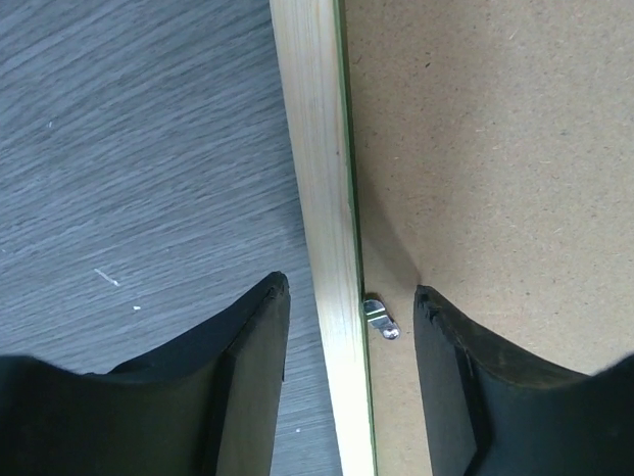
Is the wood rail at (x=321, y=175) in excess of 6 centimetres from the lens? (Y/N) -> Y
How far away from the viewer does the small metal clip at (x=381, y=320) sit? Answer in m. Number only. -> 0.168
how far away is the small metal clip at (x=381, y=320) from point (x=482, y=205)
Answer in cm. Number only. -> 6.0
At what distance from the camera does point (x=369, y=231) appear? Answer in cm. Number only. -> 14.6
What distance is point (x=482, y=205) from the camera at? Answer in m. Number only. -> 0.134
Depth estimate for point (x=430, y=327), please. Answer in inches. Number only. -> 4.2
